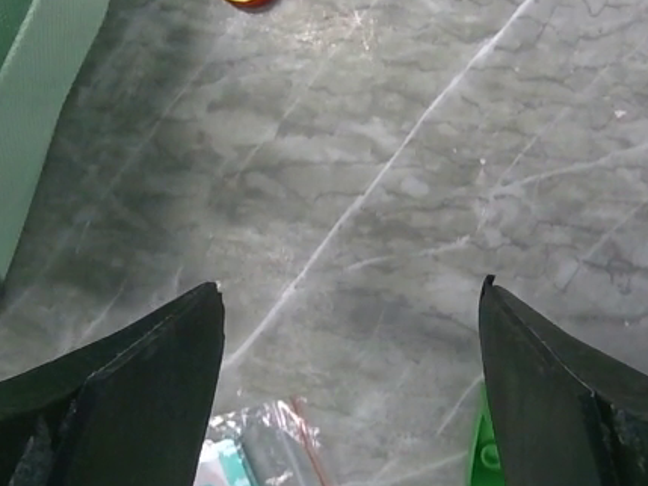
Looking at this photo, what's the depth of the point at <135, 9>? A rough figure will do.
220 mm
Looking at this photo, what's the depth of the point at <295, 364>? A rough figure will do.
231 mm
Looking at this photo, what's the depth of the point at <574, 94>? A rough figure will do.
193 mm
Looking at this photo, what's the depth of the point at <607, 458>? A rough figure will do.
66 mm
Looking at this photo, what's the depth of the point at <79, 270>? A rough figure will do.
243 mm
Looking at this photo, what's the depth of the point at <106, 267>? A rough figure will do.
240 mm
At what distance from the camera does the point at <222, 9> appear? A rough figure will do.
214 mm
